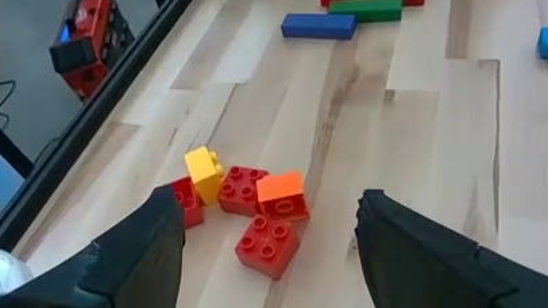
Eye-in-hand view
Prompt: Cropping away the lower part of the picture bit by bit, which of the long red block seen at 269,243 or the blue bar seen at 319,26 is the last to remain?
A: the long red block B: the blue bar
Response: B

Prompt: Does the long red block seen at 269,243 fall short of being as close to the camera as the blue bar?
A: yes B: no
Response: B

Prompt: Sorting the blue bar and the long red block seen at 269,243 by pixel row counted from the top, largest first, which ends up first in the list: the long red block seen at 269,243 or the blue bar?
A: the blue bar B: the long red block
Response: B

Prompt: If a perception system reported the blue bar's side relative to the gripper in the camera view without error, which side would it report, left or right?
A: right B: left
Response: A

